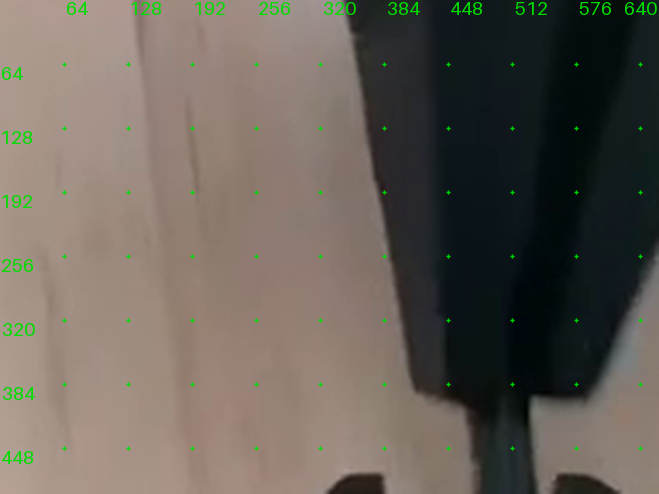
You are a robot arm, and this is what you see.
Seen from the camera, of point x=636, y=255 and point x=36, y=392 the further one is point x=36, y=392.
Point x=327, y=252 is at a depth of 136 mm.
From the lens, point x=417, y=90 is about 85 mm away.
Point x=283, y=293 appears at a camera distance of 134 mm.
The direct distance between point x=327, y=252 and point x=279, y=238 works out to 6 mm.
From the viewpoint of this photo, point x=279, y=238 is 138 mm away.
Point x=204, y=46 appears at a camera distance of 157 mm.
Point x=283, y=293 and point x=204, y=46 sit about 42 mm from each other.
